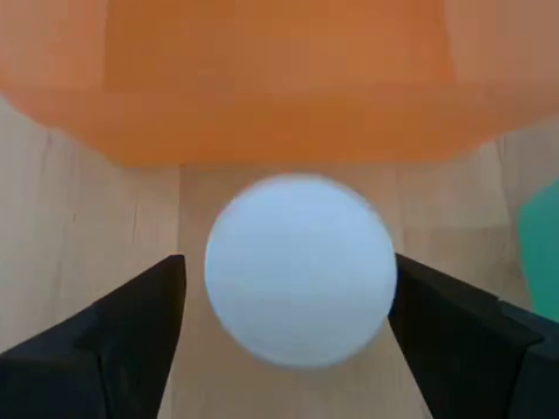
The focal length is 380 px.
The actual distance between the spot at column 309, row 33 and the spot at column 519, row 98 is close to 10.3 cm.
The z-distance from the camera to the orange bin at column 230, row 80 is 17.1 cm.
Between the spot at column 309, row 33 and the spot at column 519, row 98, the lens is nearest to the spot at column 519, row 98.
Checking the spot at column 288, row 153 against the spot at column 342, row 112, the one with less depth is the spot at column 342, row 112.
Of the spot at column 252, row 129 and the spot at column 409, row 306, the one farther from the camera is the spot at column 252, row 129.
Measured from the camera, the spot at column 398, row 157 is 16.5 cm away.
